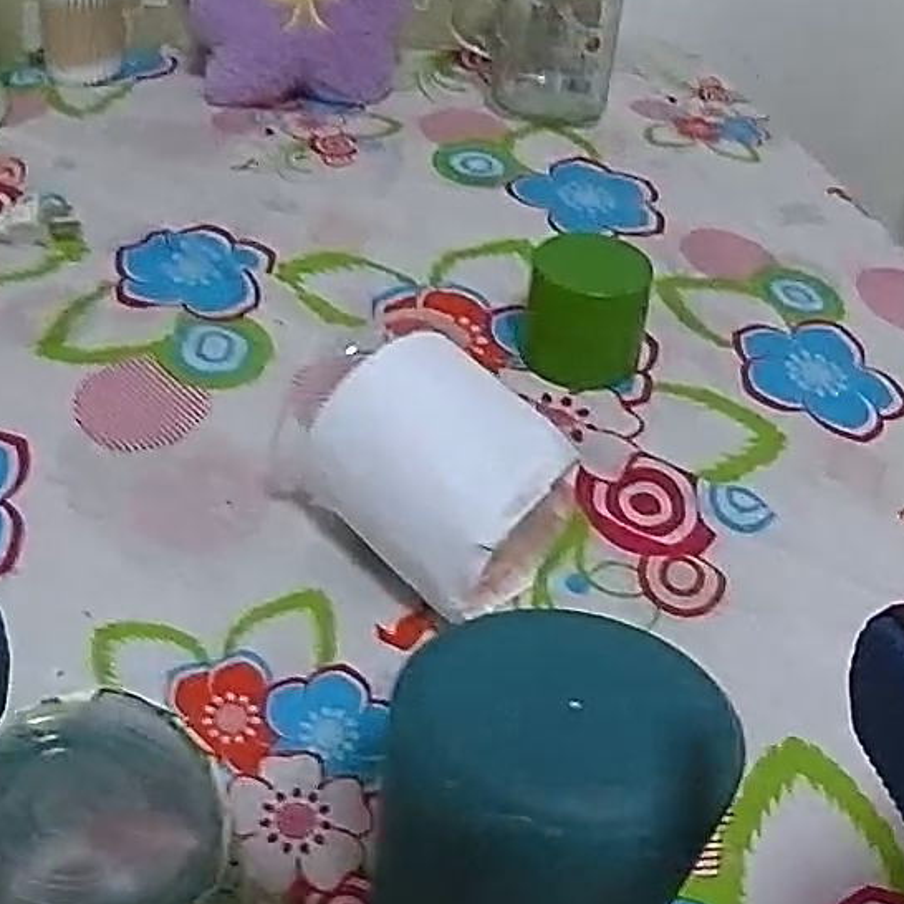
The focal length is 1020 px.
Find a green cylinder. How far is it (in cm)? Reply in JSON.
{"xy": [591, 287], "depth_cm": 39.5}
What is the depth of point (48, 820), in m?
0.171
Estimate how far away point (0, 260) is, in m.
0.462
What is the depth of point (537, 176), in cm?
57.1
